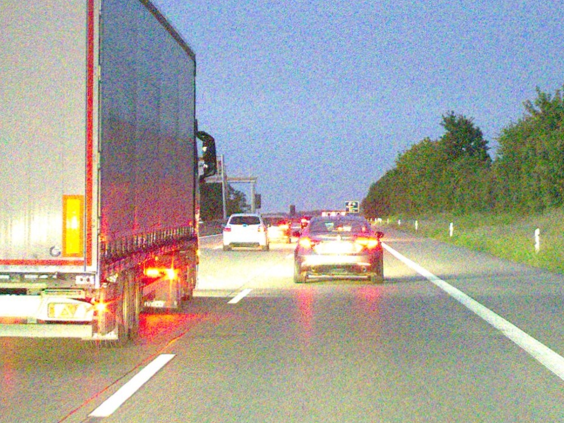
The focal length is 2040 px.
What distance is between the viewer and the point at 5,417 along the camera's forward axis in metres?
14.9

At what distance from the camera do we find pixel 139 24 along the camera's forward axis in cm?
2088

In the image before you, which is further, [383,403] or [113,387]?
[113,387]

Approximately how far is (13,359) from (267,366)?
8.52 ft

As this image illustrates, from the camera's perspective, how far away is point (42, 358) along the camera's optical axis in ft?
66.4

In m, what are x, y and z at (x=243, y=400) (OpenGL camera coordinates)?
(-0.30, -1.49, -16.17)

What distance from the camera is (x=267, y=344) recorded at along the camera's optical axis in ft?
74.2

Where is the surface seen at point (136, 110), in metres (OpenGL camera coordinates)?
(-1.48, 1.02, -20.78)

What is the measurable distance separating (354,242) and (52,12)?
76.9 feet

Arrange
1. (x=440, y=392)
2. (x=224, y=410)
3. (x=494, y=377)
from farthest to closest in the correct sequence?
(x=494, y=377) > (x=440, y=392) > (x=224, y=410)

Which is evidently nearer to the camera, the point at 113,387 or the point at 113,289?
the point at 113,387

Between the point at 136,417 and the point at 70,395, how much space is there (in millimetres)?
1801

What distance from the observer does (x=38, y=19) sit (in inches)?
692

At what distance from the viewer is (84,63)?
19.7m

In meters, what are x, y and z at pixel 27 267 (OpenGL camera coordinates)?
(-2.18, -0.48, -17.54)

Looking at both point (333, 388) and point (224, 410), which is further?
point (333, 388)

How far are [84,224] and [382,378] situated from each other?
3.00 meters

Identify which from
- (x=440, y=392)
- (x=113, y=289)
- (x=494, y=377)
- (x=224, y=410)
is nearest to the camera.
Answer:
(x=224, y=410)

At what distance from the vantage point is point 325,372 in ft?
62.3

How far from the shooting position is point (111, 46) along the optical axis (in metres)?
18.1

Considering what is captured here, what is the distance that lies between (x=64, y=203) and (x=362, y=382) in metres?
3.05

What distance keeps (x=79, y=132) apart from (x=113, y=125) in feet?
4.05

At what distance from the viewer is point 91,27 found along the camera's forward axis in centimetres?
1742
